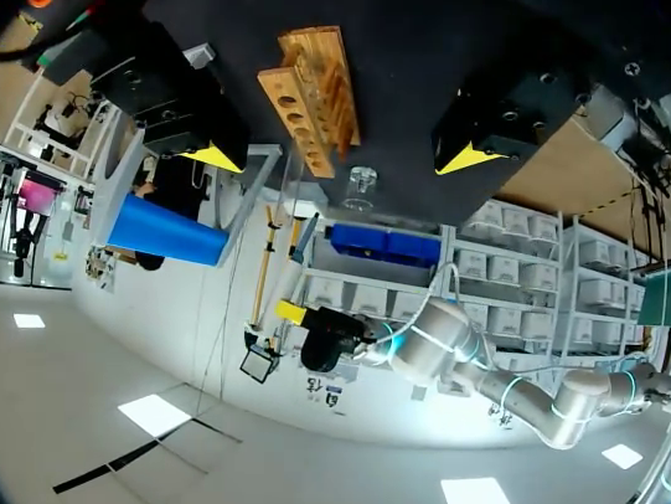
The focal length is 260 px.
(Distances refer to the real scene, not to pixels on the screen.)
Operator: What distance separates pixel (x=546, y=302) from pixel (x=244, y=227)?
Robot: 11.1 ft
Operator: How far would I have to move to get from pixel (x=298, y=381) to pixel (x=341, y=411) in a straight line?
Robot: 1.8 ft
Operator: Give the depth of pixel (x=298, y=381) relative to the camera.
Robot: 8.0 ft
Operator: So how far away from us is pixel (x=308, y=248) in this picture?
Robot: 8.3 ft
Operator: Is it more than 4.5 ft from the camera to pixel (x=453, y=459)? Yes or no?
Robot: yes
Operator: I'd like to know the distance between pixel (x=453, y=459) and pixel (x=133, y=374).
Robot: 12.6 ft
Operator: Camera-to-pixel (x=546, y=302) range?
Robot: 6.7 ft
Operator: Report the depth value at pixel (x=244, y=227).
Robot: 9.0 ft
